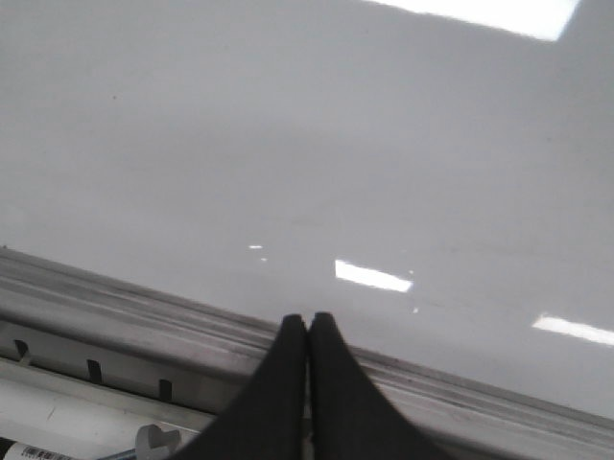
What's the depth of the rail located at (116, 298) in this frame? (in cm)
=> Around 15.1 cm.
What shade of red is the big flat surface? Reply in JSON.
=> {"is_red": false, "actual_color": "pale grey"}
i need the depth for pixel (103, 195)
(in cm)
=> 15.2 cm or so.
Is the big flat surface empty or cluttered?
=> The big flat surface looks empty, with only bright reflections on it.
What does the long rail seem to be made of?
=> The long rail seems to be made of metal.
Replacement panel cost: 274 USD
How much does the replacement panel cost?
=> 274 USD
